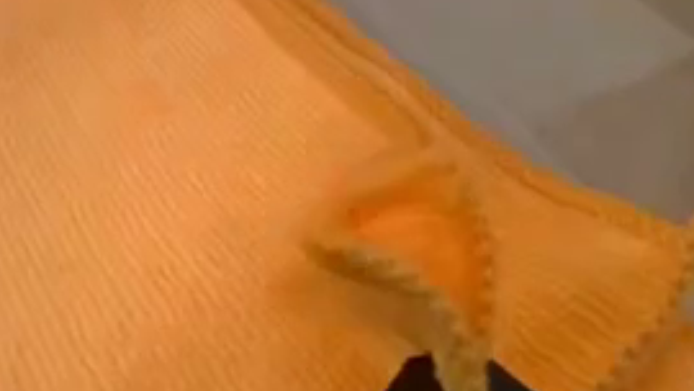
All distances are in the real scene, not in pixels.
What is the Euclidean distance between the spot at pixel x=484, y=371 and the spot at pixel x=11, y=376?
8.3 centimetres
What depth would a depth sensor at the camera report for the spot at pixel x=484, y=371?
9.5 centimetres
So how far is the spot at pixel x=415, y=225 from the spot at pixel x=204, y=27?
7.9 centimetres
